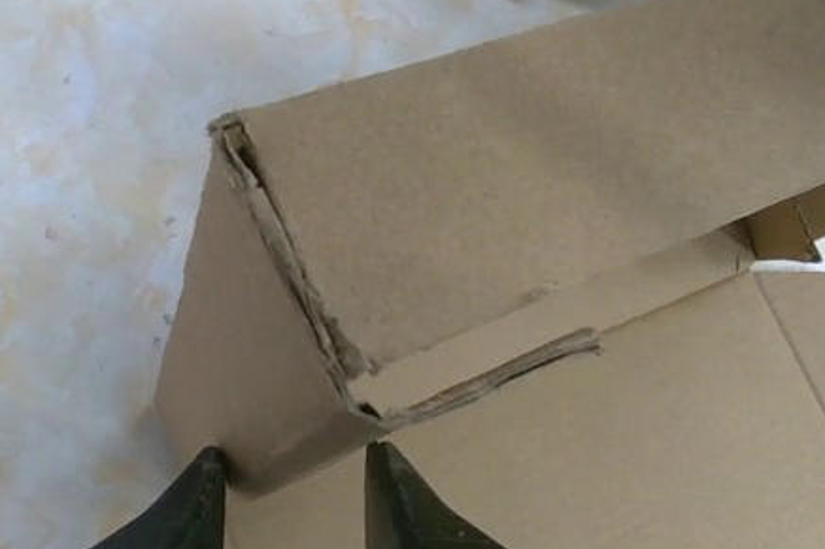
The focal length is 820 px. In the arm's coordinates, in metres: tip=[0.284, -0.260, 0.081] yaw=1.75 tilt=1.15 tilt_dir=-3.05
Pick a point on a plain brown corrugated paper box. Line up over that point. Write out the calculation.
Plain brown corrugated paper box: at (506, 206)
Spot straight below the gripper: (300, 462)
Offset right in the picture ~ 0.010 m
Offset up in the picture ~ 0.018 m
Picture right, in the arm's axes = (cos(yaw), sin(yaw)) = (cos(1.75), sin(1.75)) = (-0.178, 0.984)
Picture up, in the arm's axes = (-sin(yaw), cos(yaw)) = (-0.984, -0.178)
Move = offset right * picture right + offset up * picture up = 0.010 * (-0.178, 0.984) + 0.018 * (-0.984, -0.178) = (-0.019, 0.007) m
New position = tip + move = (0.284, -0.260) + (-0.019, 0.007) = (0.265, -0.253) m
Distance to move = sqrt((-0.019)**2 + 0.007**2) = 0.02025 m
Lined up before the move (within 0.02 m)? 0.02025 >= 0.02, so no
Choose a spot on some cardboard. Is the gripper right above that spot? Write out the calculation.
Cardboard: at (455, 195)
Spot straight below the gripper: (300, 462)
Offset right in the picture ~ 0.004 m
Offset up in the picture ~ 0.020 m
Picture right, in the arm's axes = (cos(yaw), sin(yaw)) = (cos(1.75), sin(1.75)) = (-0.178, 0.984)
Picture up, in the arm's axes = (-sin(yaw), cos(yaw)) = (-0.984, -0.178)
Move = offset right * picture right + offset up * picture up = 0.004 * (-0.178, 0.984) + 0.020 * (-0.984, -0.178) = (-0.020, 0.000) m
New position = tip + move = (0.284, -0.260) + (-0.020, 0.000) = (0.264, -0.260) m
Distance to move = sqrt((-0.020)**2 + 0.000**2) = 0.02000 m
Lined up (within 0.02 m)? 0.02000 >= 0.02, so no
